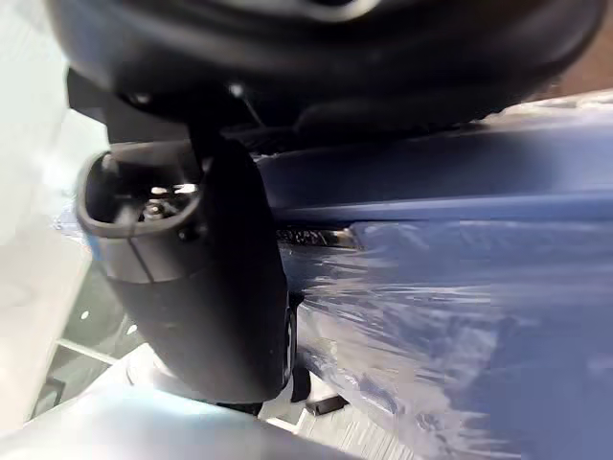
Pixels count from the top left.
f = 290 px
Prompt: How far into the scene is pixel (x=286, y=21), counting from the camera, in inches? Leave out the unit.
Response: 1.6

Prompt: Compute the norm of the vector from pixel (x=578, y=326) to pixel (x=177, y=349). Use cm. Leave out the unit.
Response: 9.5

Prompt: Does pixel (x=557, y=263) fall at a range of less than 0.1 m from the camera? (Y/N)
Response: Y

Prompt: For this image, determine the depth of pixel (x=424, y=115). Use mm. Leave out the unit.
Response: 56

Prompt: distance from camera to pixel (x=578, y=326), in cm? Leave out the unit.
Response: 7.0

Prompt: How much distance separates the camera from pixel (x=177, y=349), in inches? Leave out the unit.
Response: 2.5

